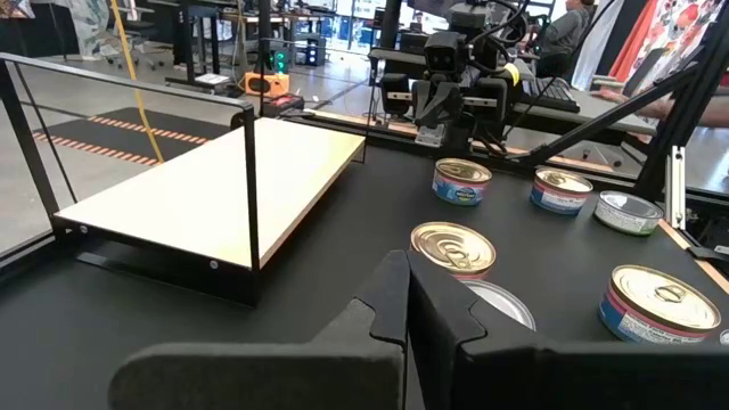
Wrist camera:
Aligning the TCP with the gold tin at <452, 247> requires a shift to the right.
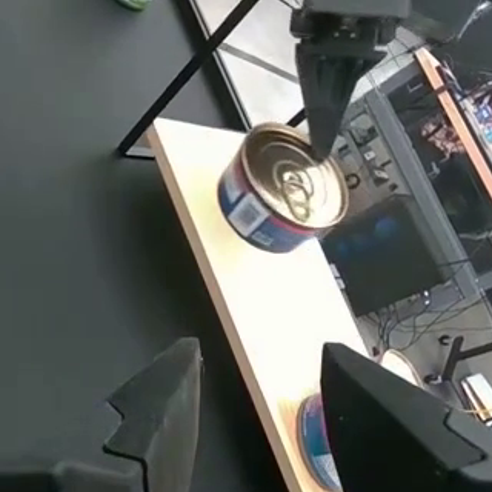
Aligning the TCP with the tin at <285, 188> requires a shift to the right.
